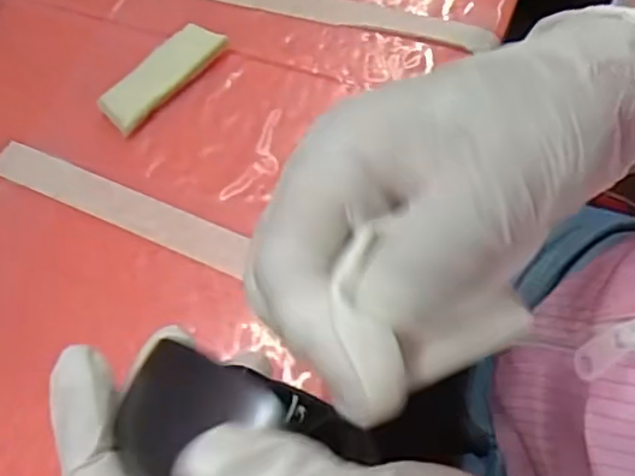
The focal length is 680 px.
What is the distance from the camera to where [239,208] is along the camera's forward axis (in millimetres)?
309

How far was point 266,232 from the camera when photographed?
6.47 inches

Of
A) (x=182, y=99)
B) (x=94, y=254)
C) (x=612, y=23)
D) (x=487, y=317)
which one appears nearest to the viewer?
(x=487, y=317)

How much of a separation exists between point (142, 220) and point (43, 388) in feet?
0.27

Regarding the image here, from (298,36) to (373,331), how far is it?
241mm

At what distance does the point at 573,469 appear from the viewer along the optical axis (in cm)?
26.9

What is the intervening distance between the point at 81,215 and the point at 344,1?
0.578ft

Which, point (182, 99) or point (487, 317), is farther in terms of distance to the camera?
point (182, 99)

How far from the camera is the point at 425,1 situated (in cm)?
36.1

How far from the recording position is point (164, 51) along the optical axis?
13.24 inches

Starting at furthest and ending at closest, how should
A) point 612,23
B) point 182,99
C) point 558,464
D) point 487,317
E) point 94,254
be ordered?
1. point 182,99
2. point 94,254
3. point 558,464
4. point 612,23
5. point 487,317

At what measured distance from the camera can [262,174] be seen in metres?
0.32

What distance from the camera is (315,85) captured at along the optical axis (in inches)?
13.43

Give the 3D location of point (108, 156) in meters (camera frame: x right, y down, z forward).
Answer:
(-0.101, -0.039, 0.328)

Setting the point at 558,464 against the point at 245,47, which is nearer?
the point at 558,464

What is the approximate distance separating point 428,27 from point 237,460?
28.2 cm

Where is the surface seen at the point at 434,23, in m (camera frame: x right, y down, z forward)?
(0.061, -0.112, 0.355)

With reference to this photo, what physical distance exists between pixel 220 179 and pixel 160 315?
70 millimetres

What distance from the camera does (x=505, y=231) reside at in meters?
0.15

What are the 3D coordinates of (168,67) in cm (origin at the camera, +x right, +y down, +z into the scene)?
(-7.4, -8.4, 33.6)

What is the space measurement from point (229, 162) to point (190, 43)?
6.9 cm

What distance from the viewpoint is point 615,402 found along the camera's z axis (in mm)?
198

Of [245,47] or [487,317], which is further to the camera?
[245,47]
